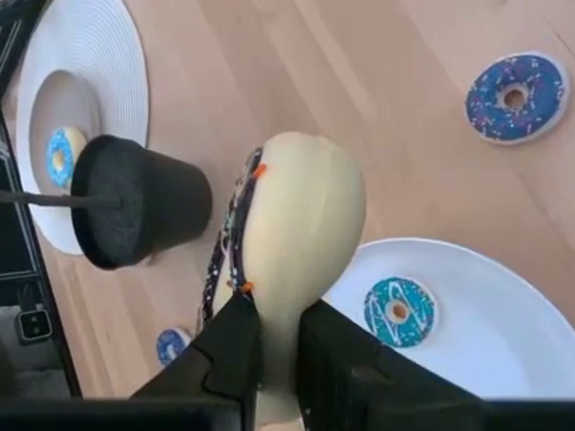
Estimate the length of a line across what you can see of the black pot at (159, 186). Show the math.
Physical size ≈ 9.7 cm
Opposite edges: (141, 146), (141, 260)
Apparent size = 260 - 146 = 114 px
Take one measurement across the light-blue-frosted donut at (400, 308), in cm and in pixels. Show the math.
Physical size ≈ 4.6 cm
Opposite edges: (364, 312), (436, 312)
Apparent size = 436 - 364 = 72 px
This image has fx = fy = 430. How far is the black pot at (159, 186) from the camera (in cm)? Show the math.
Distance from the camera = focal length · physical size / apparent size = 430 · 9.7 / 114 = 36.6 cm
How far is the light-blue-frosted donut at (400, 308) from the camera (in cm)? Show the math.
Distance from the camera = focal length · physical size / apparent size = 430 · 4.6 / 72 = 27.5 cm
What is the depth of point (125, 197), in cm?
38.7
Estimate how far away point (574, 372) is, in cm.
22.5
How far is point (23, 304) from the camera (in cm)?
67.8
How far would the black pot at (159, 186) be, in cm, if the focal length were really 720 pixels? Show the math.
Distance from the camera = focal length · physical size / apparent size = 720 · 9.7 / 114 = 61.3 cm
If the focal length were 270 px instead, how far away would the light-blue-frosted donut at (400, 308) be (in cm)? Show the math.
Distance from the camera = focal length · physical size / apparent size = 270 · 4.6 / 72 = 17.2 cm
